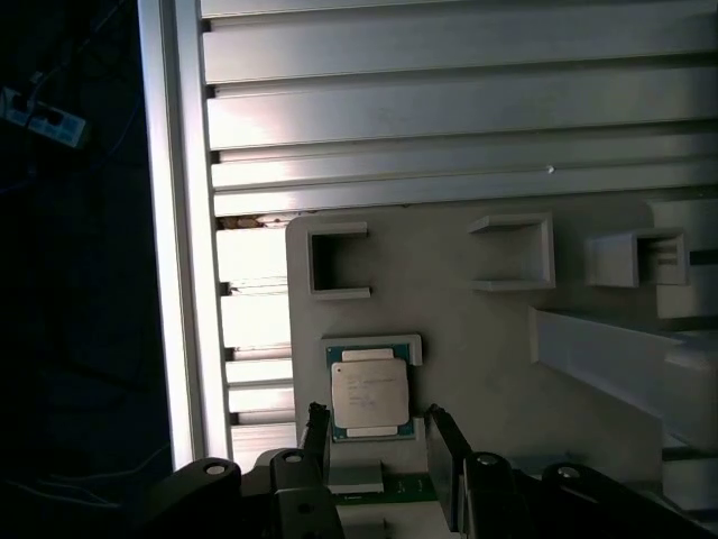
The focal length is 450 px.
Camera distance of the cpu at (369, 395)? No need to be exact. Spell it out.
ten inches
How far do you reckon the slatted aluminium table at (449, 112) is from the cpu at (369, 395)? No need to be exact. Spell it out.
seven inches
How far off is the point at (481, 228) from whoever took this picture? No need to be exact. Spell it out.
ten inches
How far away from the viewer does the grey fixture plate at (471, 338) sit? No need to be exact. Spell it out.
ten inches
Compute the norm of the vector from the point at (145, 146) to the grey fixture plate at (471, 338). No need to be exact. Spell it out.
forty-three inches
